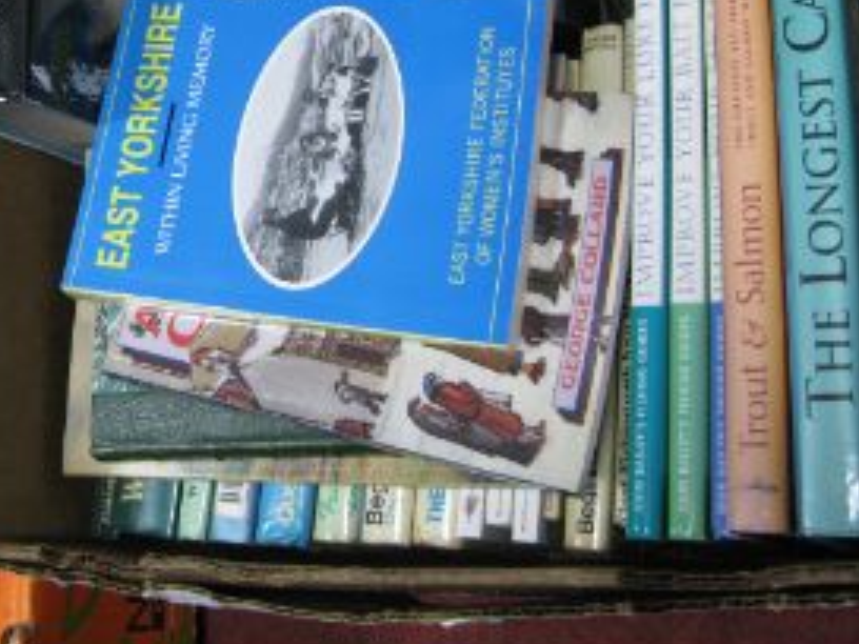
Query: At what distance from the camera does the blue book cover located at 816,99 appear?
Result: 29.3 in
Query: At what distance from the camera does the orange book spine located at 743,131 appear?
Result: 29.9 in
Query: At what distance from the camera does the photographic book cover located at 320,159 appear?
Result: 32.5 in
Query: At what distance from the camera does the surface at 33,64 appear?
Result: 33.6 in
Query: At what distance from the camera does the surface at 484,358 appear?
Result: 31.1 in
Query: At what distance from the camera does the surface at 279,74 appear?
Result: 33.2 in
